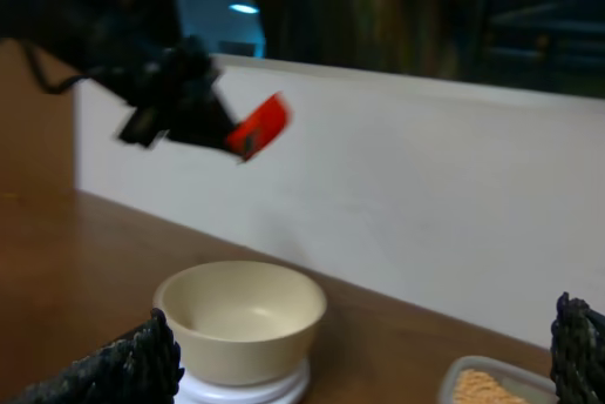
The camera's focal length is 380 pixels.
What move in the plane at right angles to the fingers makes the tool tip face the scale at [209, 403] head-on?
left: 13.4 centimeters / down: 23.3 centimeters

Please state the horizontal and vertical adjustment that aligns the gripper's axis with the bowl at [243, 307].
left: 13.7 centimeters / down: 22.5 centimeters

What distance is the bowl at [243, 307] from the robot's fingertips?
39.5 centimeters

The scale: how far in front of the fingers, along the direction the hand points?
16.8 centimeters

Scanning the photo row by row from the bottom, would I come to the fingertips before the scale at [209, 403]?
no

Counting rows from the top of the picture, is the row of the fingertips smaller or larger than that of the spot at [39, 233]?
larger

